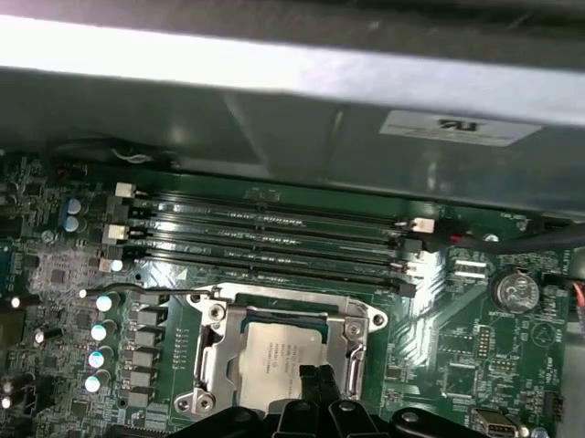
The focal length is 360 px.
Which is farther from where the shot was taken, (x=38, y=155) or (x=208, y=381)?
(x=38, y=155)

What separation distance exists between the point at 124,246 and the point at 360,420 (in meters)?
0.132

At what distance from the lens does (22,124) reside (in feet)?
0.445

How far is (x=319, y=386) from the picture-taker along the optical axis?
12.7 centimetres

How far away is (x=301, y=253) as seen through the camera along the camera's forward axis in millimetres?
183

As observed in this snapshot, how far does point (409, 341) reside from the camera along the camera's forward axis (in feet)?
0.596

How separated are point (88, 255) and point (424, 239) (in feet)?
0.551

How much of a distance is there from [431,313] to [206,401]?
0.121 m

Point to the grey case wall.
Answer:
(275, 119)

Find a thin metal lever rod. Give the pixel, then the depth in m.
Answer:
[147, 292], 0.180 m

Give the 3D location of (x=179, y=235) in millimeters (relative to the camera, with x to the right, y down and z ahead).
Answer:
(-58, 6, 184)

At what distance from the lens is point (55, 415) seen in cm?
18.5

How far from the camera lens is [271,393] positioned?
0.175 meters

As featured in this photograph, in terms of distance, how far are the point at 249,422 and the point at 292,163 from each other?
0.090 m

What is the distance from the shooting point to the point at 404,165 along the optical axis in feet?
0.399

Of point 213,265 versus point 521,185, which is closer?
point 521,185

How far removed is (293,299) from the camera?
7.16 inches

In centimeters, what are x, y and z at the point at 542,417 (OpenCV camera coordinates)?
(12.5, 9.8, 18.0)

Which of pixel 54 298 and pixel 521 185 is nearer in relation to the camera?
pixel 521 185

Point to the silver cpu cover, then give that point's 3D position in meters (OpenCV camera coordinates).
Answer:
[212,350], at (-0.038, 0.059, 0.168)
